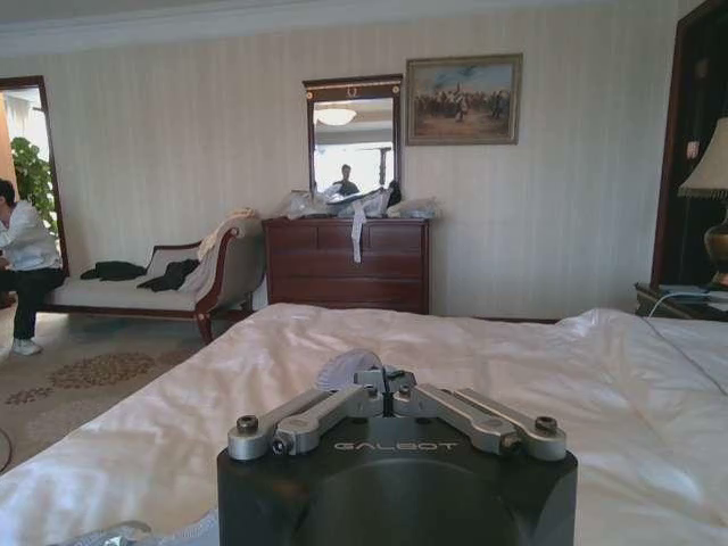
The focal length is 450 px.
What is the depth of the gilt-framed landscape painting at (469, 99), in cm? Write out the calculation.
Physical size: about 79.6 cm
Endpoints: (406, 99), (518, 99)
Size in the image = 518 - 406 = 112 px
Distance from the camera = focal length * physical size / size in the image = 450 * 79.6 / 112 = 319.8 cm
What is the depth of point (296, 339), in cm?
133.5
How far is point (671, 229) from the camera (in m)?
3.002
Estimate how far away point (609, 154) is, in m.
3.119
